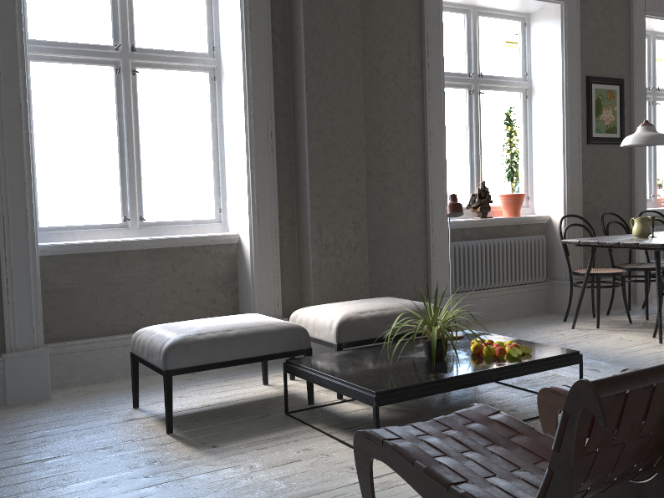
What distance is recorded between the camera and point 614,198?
274 inches

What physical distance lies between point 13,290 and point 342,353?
191cm

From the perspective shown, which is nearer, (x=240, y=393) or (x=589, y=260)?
(x=240, y=393)

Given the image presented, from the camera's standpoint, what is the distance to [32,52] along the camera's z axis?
181 inches

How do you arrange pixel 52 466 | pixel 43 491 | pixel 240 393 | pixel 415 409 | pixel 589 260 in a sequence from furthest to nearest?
pixel 589 260 > pixel 240 393 > pixel 415 409 > pixel 52 466 > pixel 43 491

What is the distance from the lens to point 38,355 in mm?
4300

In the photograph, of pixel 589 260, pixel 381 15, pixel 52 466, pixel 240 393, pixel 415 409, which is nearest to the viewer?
pixel 52 466

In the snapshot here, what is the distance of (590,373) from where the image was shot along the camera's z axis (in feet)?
14.9

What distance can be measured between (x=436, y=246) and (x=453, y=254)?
0.33 meters

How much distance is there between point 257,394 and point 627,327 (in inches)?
130

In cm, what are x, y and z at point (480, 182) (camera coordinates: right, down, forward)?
(132, -59, 657)

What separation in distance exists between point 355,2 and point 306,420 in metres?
2.95

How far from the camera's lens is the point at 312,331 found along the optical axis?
4351 mm

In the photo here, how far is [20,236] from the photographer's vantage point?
4251mm

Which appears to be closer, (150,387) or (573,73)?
(150,387)

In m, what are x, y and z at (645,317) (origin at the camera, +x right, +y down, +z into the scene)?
(2.72, 0.59, 6.42)

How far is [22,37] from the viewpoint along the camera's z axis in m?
4.22

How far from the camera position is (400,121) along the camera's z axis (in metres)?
5.64

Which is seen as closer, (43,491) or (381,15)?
(43,491)

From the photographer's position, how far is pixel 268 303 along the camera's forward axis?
200 inches

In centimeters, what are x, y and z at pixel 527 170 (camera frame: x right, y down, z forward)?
(183, -74, 690)

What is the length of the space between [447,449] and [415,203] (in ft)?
11.8

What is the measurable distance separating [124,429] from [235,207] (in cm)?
192
